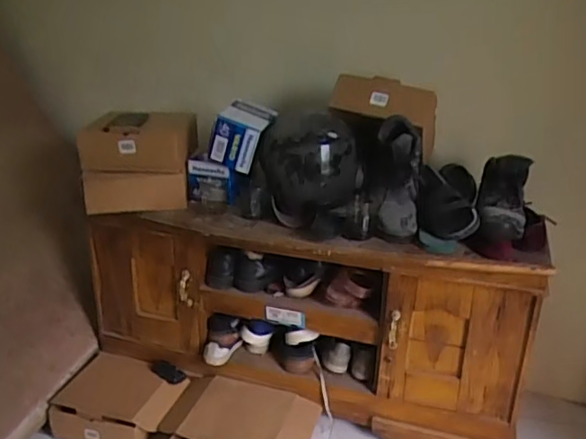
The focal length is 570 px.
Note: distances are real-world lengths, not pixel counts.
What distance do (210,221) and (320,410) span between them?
584 millimetres

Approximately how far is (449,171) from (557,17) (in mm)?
558

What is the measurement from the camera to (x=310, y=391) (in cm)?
151.8

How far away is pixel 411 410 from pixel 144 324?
2.480ft

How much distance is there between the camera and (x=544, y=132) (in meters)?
1.264

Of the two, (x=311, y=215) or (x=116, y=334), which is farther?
(x=116, y=334)

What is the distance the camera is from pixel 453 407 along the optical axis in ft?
4.600

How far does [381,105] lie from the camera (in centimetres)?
143.6

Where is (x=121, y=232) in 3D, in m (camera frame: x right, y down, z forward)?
(-0.435, 0.032, 1.456)

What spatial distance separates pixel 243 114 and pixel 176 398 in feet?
2.438

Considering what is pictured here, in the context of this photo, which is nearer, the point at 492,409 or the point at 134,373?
the point at 492,409

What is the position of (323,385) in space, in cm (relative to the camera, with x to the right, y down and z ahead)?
(8.0, 43.8, 150.3)

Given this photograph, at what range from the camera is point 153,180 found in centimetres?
135.9

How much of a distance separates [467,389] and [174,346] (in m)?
0.797

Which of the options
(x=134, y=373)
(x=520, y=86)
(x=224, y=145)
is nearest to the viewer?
(x=520, y=86)

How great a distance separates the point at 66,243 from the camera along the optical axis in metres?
1.666

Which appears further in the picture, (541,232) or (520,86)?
(541,232)

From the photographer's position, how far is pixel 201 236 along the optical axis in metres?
1.366

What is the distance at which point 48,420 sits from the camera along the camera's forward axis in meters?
1.415

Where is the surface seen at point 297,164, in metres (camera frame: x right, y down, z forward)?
(0.010, -0.123, 1.297)

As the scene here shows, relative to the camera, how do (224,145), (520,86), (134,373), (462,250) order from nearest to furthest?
(520,86), (462,250), (224,145), (134,373)

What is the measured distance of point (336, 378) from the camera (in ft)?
4.915

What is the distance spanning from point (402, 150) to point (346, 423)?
718 mm
